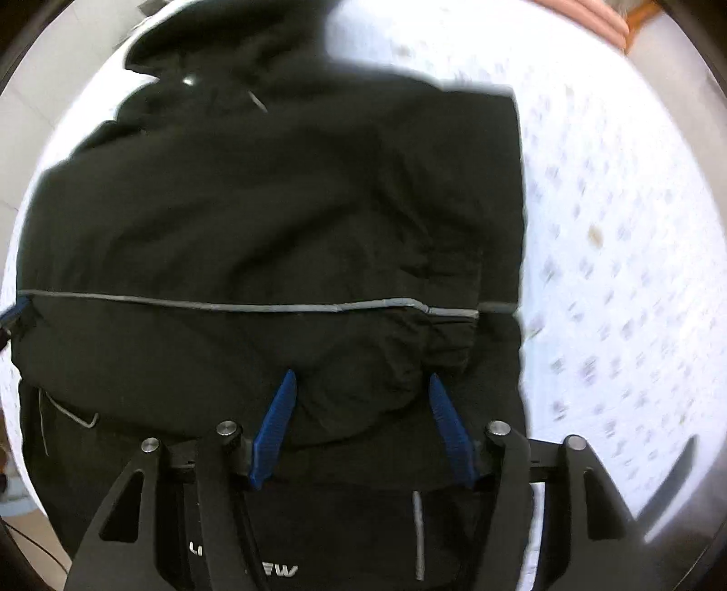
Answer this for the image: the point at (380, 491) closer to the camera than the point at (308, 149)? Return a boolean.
true
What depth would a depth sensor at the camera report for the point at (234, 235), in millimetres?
140mm or so.
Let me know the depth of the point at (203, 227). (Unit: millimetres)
Maybe 139mm.
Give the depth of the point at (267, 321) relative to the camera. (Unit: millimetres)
It's 138mm away.
